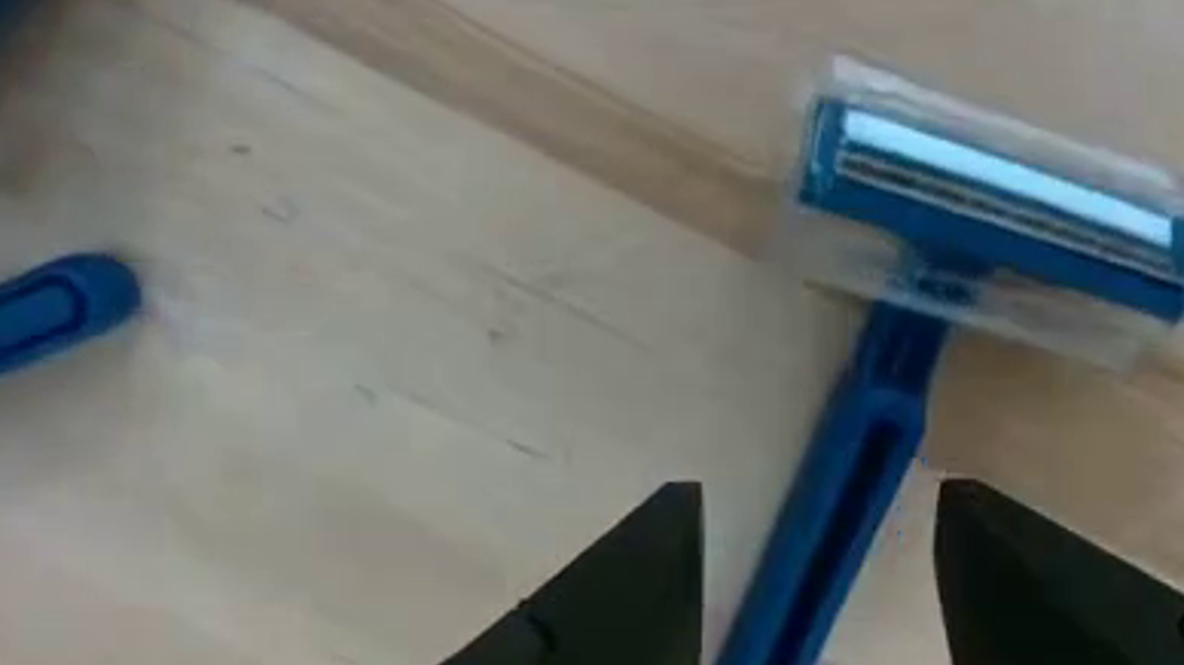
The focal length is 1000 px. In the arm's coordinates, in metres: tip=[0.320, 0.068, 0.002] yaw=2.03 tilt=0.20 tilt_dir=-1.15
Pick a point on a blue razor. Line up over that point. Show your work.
Blue razor: pixel (999, 208)
Spot straight below the gripper: (848, 503)
Error right in the image ≈ 0.014 m
Error up in the image ≈ 0.035 m
Image right, in the arm's axes = (cos(yaw), sin(yaw)) = (cos(2.03), sin(2.03)) = (-0.443, 0.896)
Image up, in the arm's axes = (-sin(yaw), cos(yaw)) = (-0.896, -0.443)
Move = error right × image right + error up × image up = 0.014 × (-0.443, 0.896) + 0.035 × (-0.896, -0.443) = (-0.038, -0.003) m
Target = tip + move = (0.320, 0.068) + (-0.038, -0.003) = (0.282, 0.065) m
Distance to move = √((-0.038)² + (-0.003)²) = 0.038 m
Lined up to begin with (within 0.02 m)? 0.038 ≥ 0.02, so no
